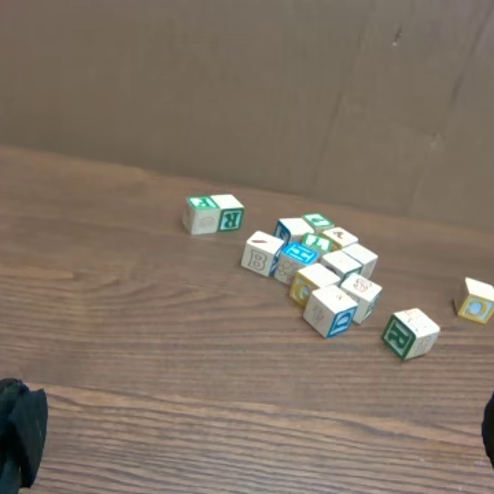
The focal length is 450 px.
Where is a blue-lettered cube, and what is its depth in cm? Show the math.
Location: (295, 258)
Edges: (285, 282), (303, 248)
Apparent size = √((303 - 285)² + (282 - 248)²) = 38 px
Actual size ≈ 3.7 cm
Depth = focal length × actual size / apparent size = 450 × 3.7 / 38 = 43.8 cm
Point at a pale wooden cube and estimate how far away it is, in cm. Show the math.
Location: (262, 251)
Edges: (255, 271), (267, 234)
Apparent size = √((267 - 255)² + (271 - 234)²) = 39 px
Actual size ≈ 3.7 cm
Depth = focal length × actual size / apparent size = 450 × 3.7 / 39 = 42.7 cm
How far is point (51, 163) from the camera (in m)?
0.55
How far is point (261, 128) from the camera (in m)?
0.59
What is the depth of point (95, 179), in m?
0.54
